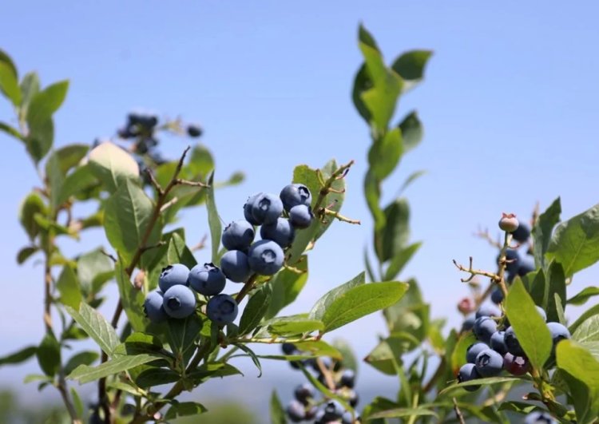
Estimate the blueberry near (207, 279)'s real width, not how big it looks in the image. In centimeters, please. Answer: 1.5 centimeters
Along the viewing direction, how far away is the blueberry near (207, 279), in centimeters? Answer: 50.6 centimeters
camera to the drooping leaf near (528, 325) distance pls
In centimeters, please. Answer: 47.4 centimeters
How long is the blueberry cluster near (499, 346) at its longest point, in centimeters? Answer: 5.2 centimeters
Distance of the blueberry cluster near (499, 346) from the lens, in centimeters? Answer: 51.7 centimeters
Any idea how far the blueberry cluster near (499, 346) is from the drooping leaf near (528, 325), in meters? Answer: 0.046 meters
